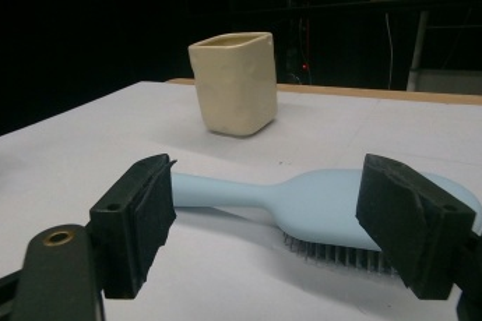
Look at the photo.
[request] How wide does the hand have to open to take the cup at 235,83, in cm?
[reply] 9.5
[request] Figure out whether the cup at 235,83 or the brush at 309,203 is nearer the camera.
[reply] brush
[request] Measure how far the cup at 235,83 and the brush at 309,203 are from each other. [cm]
[reply] 18.7
